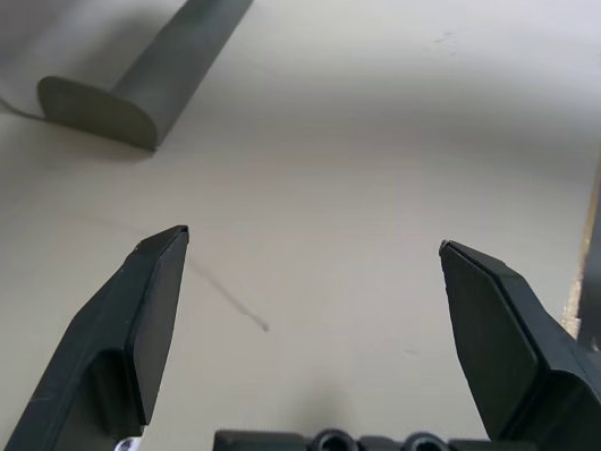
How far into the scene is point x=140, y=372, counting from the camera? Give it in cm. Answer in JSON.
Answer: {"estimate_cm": 8.3}
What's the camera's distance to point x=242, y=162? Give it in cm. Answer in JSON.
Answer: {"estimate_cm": 21.0}
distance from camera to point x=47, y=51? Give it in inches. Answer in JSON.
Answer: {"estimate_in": 9.1}
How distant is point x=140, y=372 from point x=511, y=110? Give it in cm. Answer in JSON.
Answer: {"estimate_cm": 25.8}
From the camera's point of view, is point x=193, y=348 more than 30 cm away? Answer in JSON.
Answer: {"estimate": false}
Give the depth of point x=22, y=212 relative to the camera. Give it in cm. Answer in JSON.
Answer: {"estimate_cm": 17.4}
